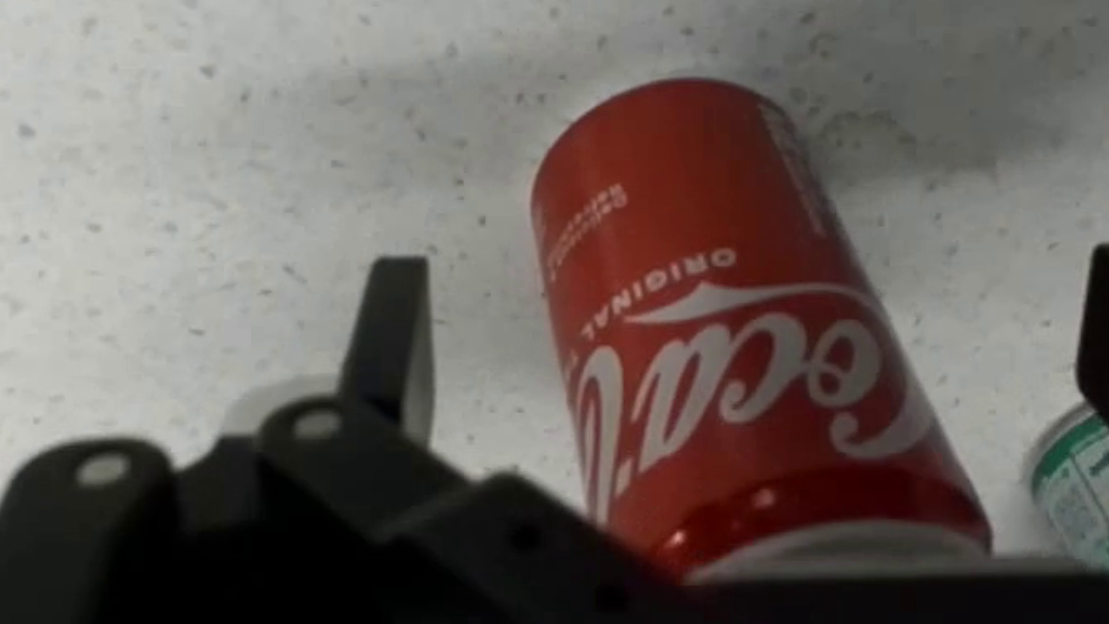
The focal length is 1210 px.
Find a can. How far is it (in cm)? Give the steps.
Location: (735, 321)
Edges: (574, 436), (872, 288)
Apparent size = sqrt((872 - 574)**2 + (436 - 288)**2) = 333 px
True size ~ 5.1 cm
Distance from the camera = focal length * true size / apparent size = 1210 * 5.1 / 333 = 18.5 cm
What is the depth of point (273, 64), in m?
0.22
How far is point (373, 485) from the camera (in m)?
0.11
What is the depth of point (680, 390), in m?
0.17
